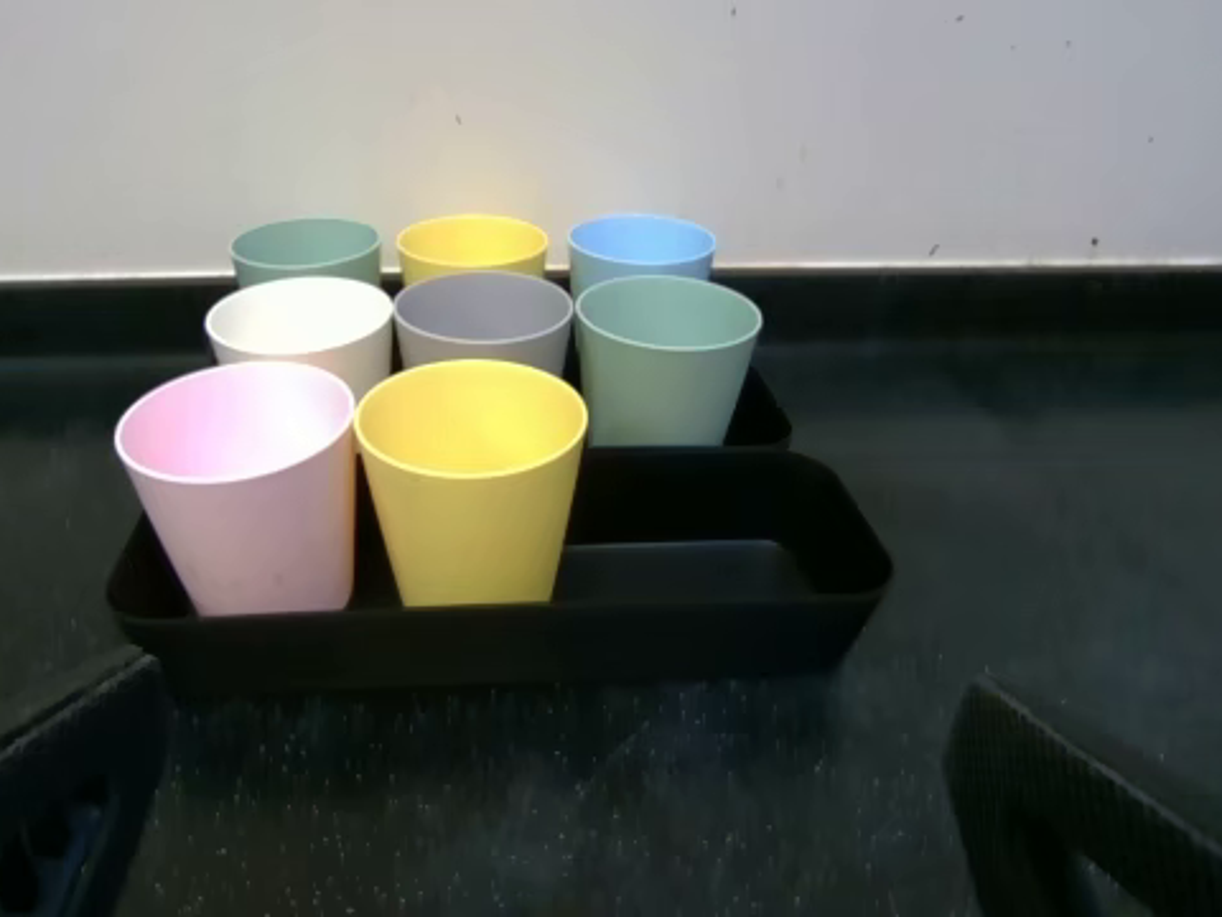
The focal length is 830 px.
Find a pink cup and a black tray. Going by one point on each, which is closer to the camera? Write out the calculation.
Pink cup: at (235, 441), depth ≈ 28.9 cm
Black tray: at (726, 569), depth ≈ 33.1 cm
Comparison: 28.9 < 33.1
Closer to the camera: pink cup
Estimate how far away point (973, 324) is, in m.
0.505
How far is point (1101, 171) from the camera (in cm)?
47.5
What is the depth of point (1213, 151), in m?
0.475
